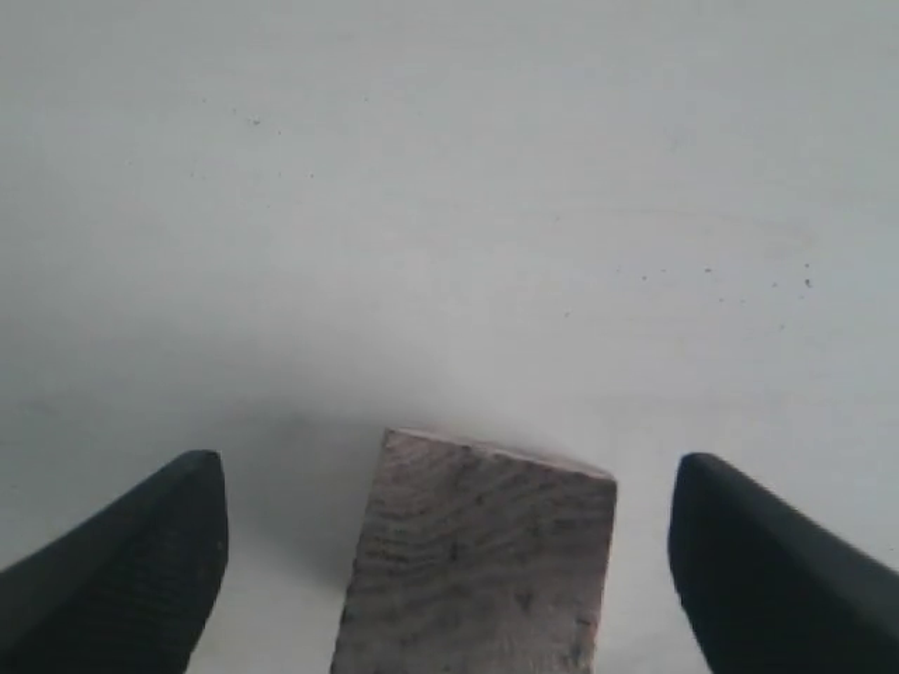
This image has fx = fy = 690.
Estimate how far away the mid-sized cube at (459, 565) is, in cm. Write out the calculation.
Actual size: about 4.7 cm
Endpoints: (358, 550), (602, 587)
Size in pixels = sqrt((602 - 358)^2 + (587 - 550)^2) = 247 px
Distance from the camera = focal length * actual size / size in pixels = 690 * 4.7 / 247 = 13.1 cm
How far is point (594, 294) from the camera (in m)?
0.189
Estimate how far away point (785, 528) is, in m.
0.091
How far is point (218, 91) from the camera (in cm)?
22.3
